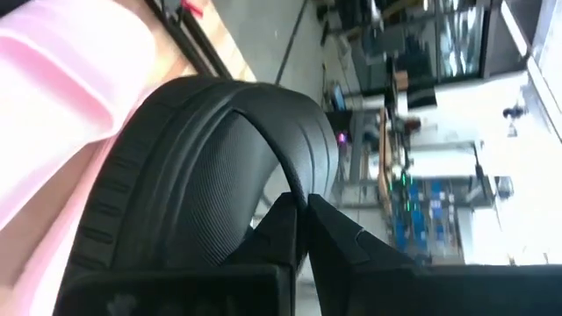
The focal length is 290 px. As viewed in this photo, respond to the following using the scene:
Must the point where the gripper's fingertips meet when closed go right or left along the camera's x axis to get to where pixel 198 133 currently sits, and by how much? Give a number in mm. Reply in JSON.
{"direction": "left", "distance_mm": 37}

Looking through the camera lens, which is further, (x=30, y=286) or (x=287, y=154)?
(x=30, y=286)

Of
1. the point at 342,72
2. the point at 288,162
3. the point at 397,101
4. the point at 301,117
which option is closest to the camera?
the point at 288,162

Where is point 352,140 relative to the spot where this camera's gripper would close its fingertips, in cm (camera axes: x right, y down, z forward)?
(92.6, -23.7, 354.9)

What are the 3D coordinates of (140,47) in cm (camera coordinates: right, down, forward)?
(-13.4, -10.5, 27.2)

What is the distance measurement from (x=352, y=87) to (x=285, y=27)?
1.995 metres

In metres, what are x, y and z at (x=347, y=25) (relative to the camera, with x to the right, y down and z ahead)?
(1.054, -2.037, 4.412)

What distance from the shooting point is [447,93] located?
14.058 feet

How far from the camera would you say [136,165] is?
0.277 ft

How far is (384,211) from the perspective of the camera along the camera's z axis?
3.579m

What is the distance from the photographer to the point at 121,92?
0.757 feet

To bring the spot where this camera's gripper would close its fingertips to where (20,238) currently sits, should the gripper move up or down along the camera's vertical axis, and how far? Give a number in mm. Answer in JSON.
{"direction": "down", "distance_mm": 42}

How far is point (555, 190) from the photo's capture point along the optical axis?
140.55 inches

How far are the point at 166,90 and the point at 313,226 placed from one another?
6.9 cm

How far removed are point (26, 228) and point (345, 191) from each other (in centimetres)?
384.6

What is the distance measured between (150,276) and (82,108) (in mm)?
229

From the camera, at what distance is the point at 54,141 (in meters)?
0.212

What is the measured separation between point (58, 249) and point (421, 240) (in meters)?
4.534

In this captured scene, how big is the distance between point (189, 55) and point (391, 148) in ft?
11.685

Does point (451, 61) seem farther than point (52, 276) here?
Yes

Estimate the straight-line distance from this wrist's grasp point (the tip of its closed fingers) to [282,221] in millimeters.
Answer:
31

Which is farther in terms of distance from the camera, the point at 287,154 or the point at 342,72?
the point at 342,72

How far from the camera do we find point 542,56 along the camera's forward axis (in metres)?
3.136

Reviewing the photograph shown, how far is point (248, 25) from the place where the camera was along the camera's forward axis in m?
2.537

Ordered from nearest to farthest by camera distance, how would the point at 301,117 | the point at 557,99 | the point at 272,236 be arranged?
the point at 272,236 → the point at 301,117 → the point at 557,99

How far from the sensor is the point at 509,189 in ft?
12.453

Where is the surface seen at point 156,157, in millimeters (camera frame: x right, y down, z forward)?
(-37, 0, 87)
